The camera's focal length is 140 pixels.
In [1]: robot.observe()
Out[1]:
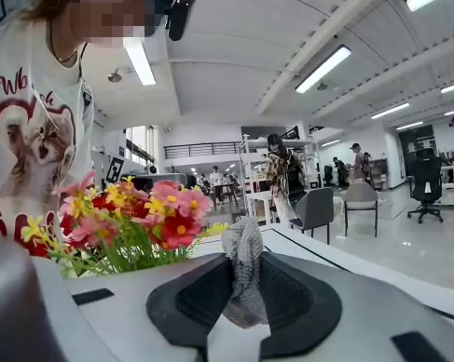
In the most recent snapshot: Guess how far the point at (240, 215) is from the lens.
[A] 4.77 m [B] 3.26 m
[B] 3.26 m

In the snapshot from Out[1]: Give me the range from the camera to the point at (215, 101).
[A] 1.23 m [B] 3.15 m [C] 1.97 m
[B] 3.15 m

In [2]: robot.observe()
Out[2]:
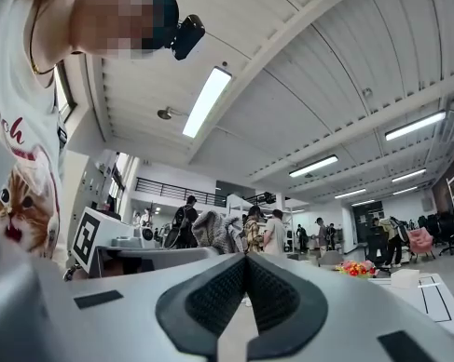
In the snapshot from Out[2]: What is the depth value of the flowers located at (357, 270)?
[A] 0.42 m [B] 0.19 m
[A] 0.42 m

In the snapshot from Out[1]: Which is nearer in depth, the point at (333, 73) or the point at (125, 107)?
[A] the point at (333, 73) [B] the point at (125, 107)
[A] the point at (333, 73)

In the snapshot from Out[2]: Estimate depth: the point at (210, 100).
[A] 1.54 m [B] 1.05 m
[A] 1.54 m

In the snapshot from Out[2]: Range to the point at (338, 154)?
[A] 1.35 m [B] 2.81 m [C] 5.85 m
[B] 2.81 m

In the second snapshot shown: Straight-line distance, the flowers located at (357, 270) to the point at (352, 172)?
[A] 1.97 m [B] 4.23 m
[B] 4.23 m

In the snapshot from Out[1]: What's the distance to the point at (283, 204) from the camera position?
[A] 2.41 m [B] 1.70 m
[B] 1.70 m

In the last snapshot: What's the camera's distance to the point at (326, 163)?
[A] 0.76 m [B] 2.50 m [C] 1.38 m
[B] 2.50 m

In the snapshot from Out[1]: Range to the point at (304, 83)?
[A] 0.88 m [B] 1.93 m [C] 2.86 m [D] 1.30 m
[B] 1.93 m

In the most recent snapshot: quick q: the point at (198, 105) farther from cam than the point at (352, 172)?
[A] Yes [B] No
[B] No

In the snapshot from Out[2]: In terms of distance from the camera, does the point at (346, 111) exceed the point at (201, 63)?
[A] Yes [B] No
[A] Yes

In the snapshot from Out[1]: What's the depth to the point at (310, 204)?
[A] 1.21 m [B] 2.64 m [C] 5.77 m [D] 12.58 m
[A] 1.21 m

